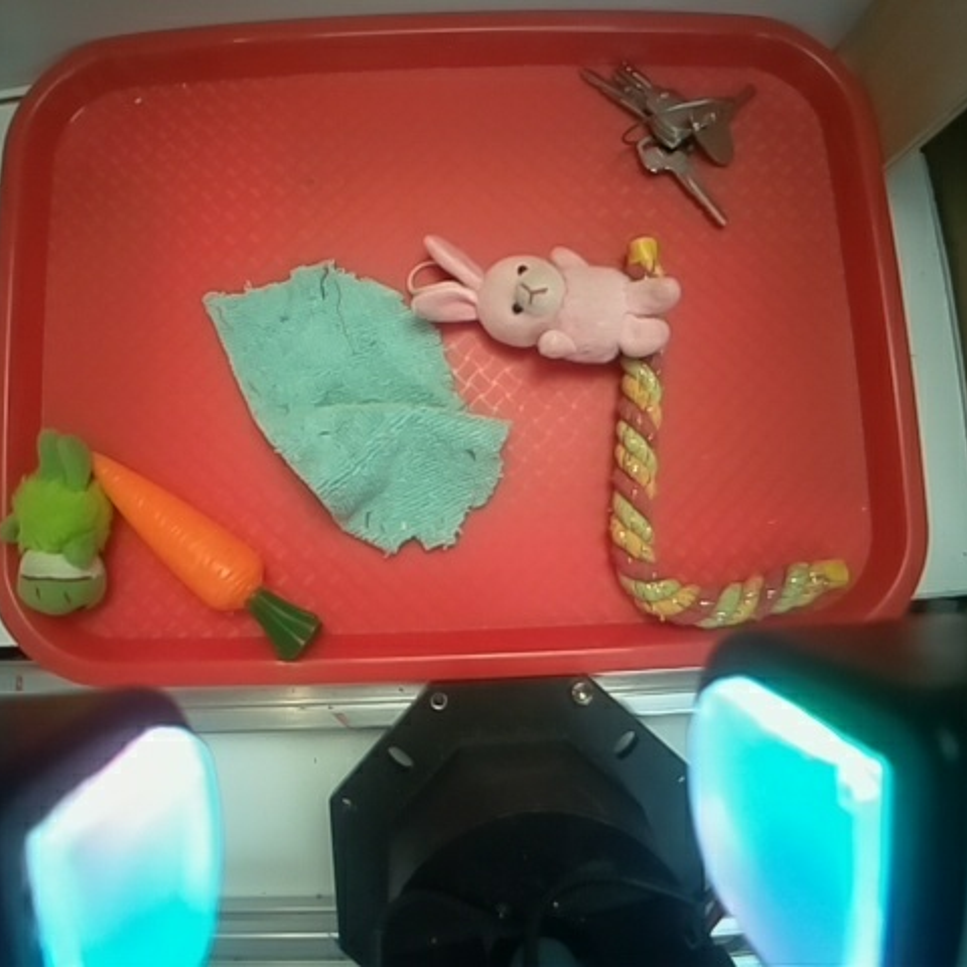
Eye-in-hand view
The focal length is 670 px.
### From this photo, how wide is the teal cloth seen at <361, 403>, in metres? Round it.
0.09 m

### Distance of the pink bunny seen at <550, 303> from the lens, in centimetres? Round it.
27 cm

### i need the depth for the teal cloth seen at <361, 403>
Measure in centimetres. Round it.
29 cm

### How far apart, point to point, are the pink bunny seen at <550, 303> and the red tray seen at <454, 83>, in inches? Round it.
5 in

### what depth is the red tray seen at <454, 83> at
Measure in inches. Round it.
12 in

